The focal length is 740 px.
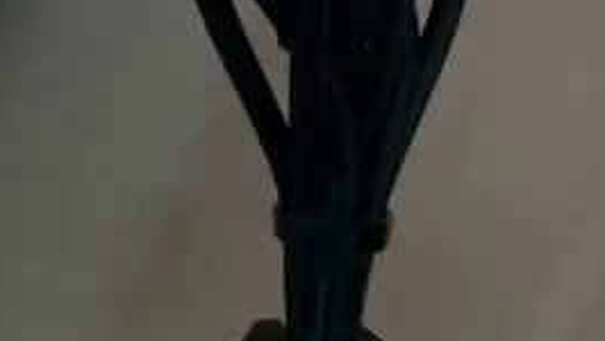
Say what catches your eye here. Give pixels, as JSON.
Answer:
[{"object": "thin tie", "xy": [335, 228]}, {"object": "black bundled USB-C cable", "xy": [324, 23]}]

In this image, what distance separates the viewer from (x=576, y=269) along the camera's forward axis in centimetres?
17.4

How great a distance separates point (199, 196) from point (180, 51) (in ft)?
0.11

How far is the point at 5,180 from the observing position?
168 mm

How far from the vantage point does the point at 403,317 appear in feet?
0.57

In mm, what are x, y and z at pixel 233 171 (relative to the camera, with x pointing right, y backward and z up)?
(-16, -170, -1)

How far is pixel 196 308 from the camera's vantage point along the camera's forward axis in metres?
0.17

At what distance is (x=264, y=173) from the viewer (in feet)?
0.56

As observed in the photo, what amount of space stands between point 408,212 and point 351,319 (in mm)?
88

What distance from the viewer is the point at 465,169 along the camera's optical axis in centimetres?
17.2

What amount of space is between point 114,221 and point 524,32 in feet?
0.33

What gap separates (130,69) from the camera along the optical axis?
0.17 meters

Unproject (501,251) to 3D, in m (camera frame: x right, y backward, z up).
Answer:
(0.046, -0.173, -0.019)

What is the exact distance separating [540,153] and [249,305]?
0.07m

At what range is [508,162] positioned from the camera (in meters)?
0.17
